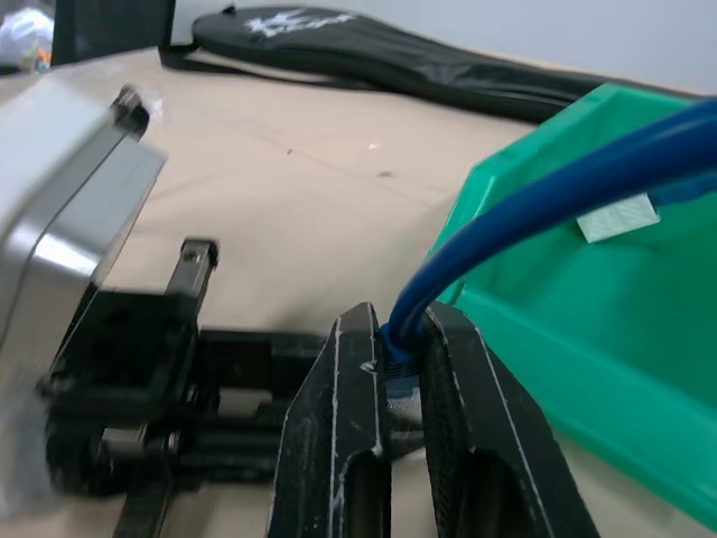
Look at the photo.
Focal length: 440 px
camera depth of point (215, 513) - 12.7 cm
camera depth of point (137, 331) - 12.2 cm
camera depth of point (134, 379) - 11.2 cm
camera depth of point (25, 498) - 11.5 cm
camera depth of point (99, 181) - 8.8 cm
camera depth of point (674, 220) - 22.2 cm
